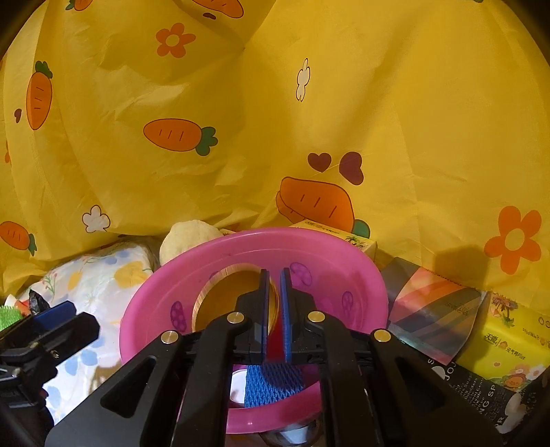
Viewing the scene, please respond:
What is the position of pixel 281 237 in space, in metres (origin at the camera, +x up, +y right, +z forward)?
(-0.016, 0.010, 0.270)

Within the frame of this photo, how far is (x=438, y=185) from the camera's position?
0.19 m

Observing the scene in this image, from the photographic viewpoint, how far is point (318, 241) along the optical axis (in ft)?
0.79

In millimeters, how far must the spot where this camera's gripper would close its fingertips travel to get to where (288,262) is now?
150

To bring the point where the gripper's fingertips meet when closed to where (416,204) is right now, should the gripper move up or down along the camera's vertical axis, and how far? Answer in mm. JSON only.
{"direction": "up", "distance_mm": 63}

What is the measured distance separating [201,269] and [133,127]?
14.33 inches

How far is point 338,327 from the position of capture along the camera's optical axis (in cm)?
7.2

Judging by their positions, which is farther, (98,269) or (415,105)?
(98,269)

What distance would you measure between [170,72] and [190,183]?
0.27m

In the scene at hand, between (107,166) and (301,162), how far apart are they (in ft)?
1.29

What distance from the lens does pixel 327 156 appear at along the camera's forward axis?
0.29 meters

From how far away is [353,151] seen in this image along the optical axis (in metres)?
0.27

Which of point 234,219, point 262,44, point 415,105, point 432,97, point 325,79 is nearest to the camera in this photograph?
point 432,97

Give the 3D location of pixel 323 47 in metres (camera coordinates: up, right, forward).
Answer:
(0.245, 0.069, 0.209)

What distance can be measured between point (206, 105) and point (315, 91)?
0.847 ft

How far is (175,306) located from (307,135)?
29.5cm

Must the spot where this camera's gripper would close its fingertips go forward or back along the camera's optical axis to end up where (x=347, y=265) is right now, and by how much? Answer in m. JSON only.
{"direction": "forward", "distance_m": 0.073}

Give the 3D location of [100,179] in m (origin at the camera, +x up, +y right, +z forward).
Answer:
(0.094, -0.354, 0.321)

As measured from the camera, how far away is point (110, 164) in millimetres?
339

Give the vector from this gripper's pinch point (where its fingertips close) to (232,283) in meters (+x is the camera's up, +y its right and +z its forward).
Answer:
(-0.010, -0.033, 0.032)

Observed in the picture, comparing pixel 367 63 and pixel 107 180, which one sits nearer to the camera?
pixel 367 63

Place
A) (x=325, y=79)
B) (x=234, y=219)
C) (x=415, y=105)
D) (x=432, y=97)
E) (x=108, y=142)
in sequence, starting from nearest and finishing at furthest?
(x=432, y=97)
(x=415, y=105)
(x=325, y=79)
(x=108, y=142)
(x=234, y=219)

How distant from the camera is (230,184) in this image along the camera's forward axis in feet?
1.61

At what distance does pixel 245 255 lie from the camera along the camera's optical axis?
11.10 inches

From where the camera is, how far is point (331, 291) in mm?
239

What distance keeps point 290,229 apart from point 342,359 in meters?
0.22

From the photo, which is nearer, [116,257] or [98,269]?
[98,269]
